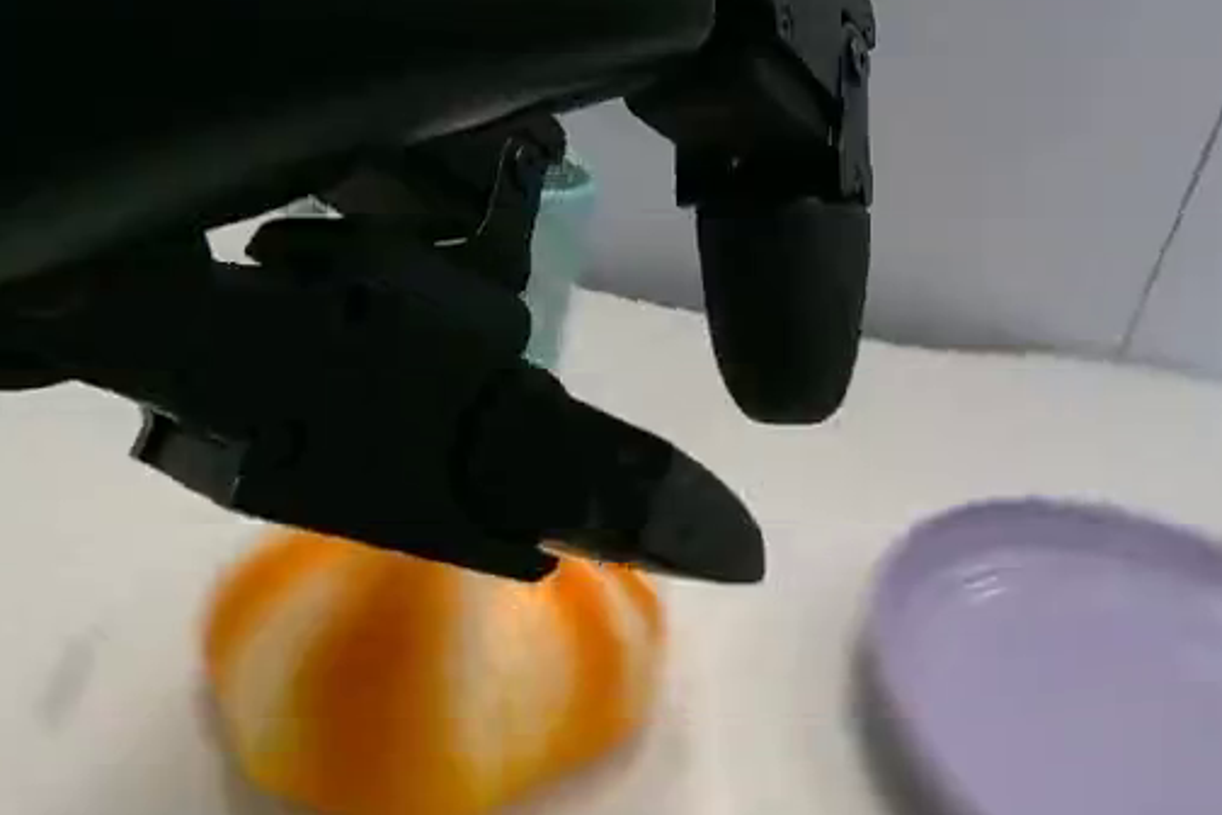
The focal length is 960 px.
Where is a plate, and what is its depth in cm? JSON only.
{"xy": [1177, 704], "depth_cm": 29.6}
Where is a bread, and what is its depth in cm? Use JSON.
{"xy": [427, 692], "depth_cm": 22.2}
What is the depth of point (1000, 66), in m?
0.540
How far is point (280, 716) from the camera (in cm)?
21.2
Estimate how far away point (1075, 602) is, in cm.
33.1
